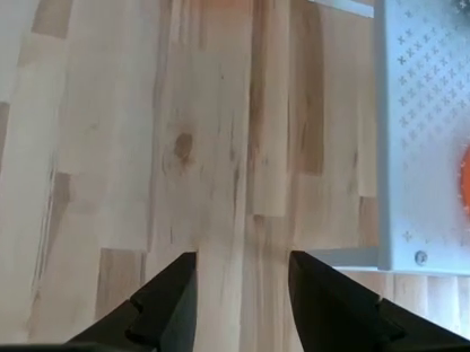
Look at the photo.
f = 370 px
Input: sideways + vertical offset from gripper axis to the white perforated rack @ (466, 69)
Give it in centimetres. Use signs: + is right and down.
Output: 18.8, -5.4
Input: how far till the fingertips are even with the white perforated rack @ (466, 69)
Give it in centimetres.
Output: 20.8
